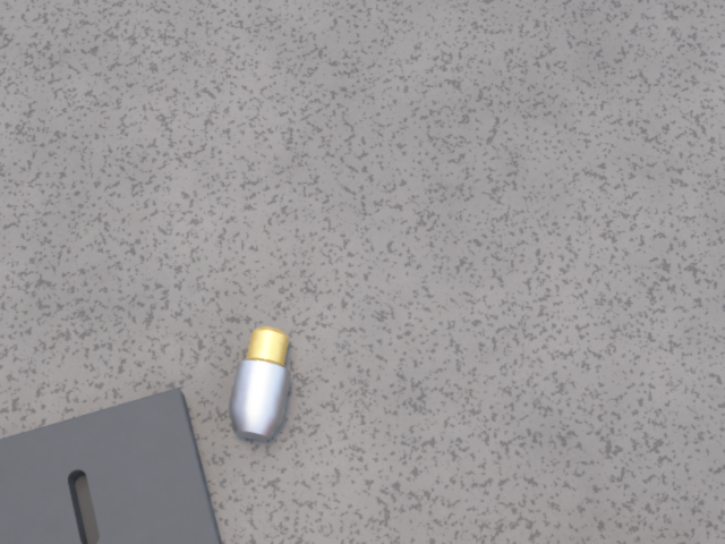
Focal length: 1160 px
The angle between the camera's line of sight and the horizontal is 70°.
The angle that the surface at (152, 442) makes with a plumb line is 90°.
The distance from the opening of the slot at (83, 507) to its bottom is 1 cm.
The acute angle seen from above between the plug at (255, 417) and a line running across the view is 81°.
